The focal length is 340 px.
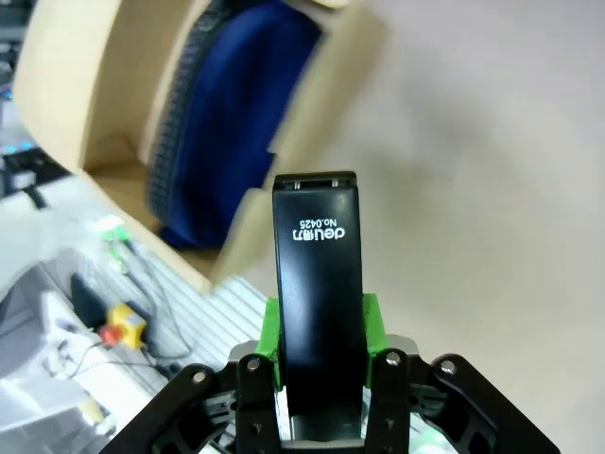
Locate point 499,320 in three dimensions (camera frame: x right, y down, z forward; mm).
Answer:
(168, 73, 254)

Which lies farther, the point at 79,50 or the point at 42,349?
the point at 42,349

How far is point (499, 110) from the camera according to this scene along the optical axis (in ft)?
0.68

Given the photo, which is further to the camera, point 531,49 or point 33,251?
point 33,251

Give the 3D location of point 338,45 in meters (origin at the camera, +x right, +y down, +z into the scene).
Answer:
(0.020, -0.102, 0.167)

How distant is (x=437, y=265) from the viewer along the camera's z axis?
263mm

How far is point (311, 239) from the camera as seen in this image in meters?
0.11

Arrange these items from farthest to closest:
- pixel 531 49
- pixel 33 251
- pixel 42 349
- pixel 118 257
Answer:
1. pixel 42 349
2. pixel 118 257
3. pixel 33 251
4. pixel 531 49

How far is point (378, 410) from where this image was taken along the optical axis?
84mm

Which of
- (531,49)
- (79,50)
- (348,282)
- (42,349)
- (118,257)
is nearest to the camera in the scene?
(348,282)

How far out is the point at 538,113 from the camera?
7.64 inches

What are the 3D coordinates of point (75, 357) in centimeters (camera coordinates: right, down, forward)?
(-60.1, 32.5, 73.0)

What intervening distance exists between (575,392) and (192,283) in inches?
14.98

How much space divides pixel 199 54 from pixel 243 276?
0.22 meters

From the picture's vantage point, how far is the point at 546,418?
10.17 inches

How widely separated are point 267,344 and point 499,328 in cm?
23.5

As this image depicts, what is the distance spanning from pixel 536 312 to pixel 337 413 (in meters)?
0.22

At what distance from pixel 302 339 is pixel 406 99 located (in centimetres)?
19.4

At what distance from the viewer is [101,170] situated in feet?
1.00

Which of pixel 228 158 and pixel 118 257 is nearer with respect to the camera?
pixel 228 158

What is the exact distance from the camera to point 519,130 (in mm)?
204

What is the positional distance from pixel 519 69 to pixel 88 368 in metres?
1.02

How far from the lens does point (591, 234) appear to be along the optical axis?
0.20 meters
